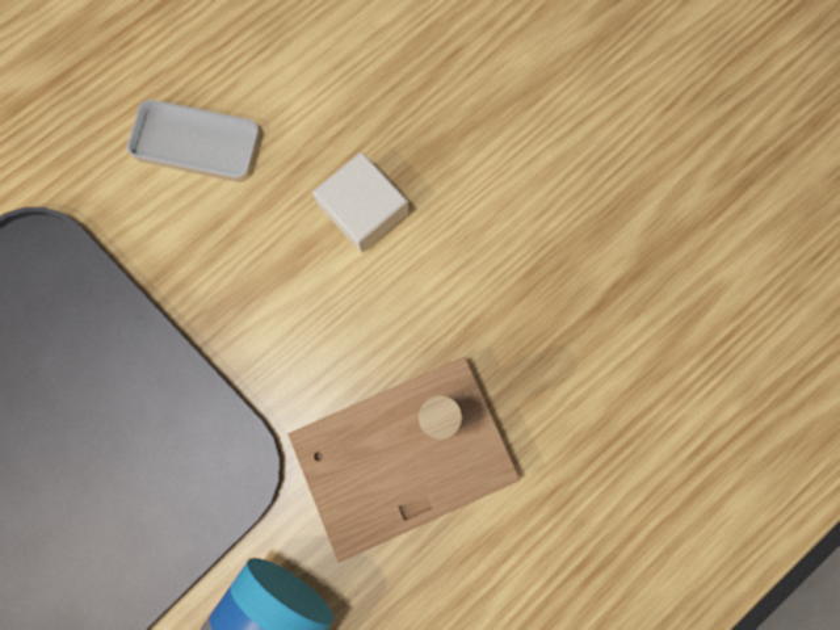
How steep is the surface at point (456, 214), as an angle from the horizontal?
Approximately 0°.
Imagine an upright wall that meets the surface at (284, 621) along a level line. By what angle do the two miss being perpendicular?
Approximately 14°.
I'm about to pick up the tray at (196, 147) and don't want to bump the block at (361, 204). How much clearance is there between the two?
Approximately 4.9 cm.
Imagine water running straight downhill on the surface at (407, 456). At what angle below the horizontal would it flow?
Approximately 0°.
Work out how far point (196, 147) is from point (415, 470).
Approximately 25.2 cm.
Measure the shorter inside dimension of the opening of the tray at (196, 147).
Approximately 3.7 cm.
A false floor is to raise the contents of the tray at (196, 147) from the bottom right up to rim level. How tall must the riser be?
Approximately 0.8 cm.
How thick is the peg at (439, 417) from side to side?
Approximately 2.1 cm.
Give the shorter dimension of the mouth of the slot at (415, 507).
Approximately 0.9 cm.
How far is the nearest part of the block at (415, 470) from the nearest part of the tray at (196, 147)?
Approximately 16.4 cm.
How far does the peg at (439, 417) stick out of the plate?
Approximately 6.5 cm.
